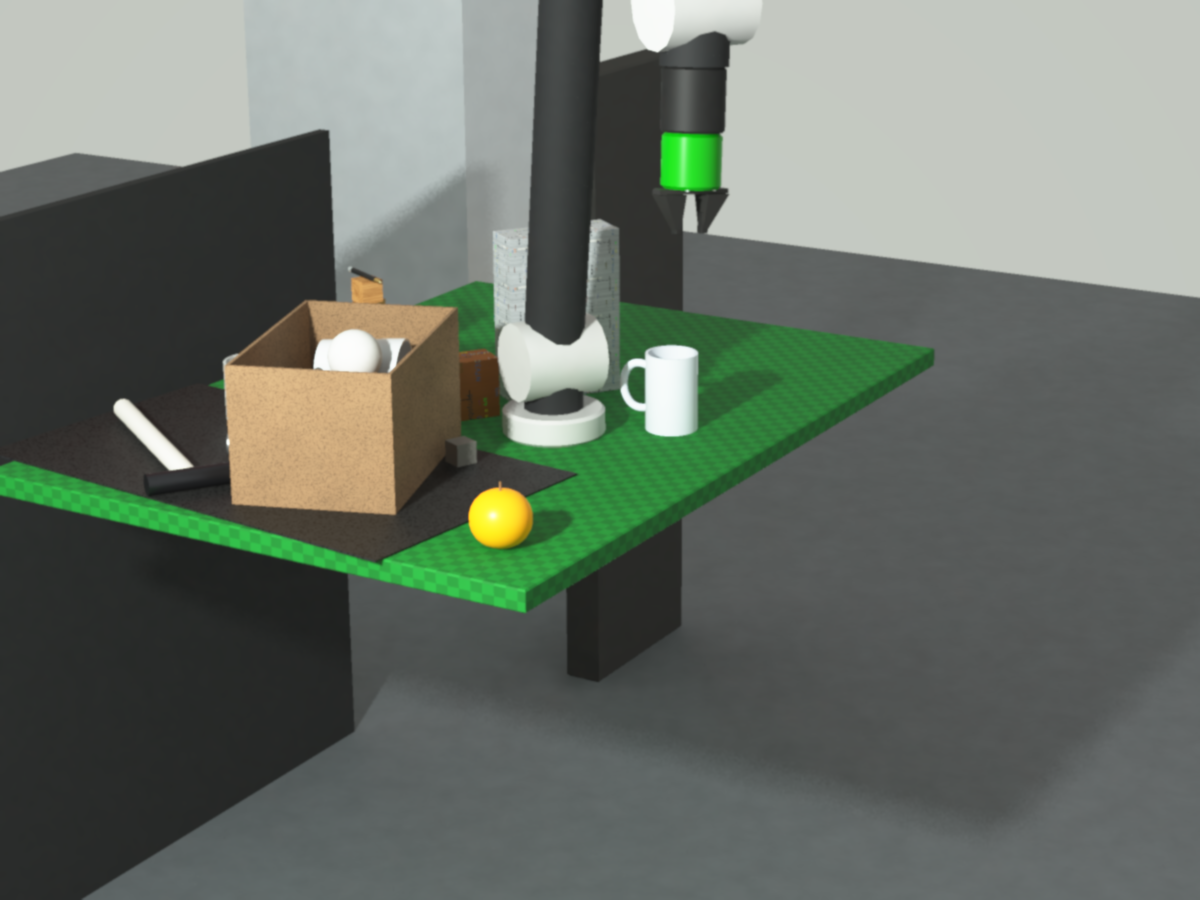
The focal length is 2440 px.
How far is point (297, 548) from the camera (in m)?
2.775
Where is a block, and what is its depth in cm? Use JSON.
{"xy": [366, 290], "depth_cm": 326.8}
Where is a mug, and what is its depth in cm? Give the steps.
Pixel: (667, 389)
Endpoints: (659, 347), (659, 434)
Size in the image = 434 - 347 = 87 px
Real size ≈ 11.6 cm
Distance = focal length × real size / size in the image = 2440 × 11.6 / 87 = 325.3 cm
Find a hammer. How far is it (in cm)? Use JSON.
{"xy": [170, 458], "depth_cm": 297.6}
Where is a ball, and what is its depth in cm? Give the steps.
Pixel: (354, 352)
Endpoints: (328, 349), (381, 352)
Size in the image = √((381 - 328)² + (352 - 349)²) = 53 px
Real size ≈ 6.4 cm
Distance = focal length × real size / size in the image = 2440 × 6.4 / 53 = 294.6 cm
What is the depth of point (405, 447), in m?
2.870
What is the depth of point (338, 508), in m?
2.857
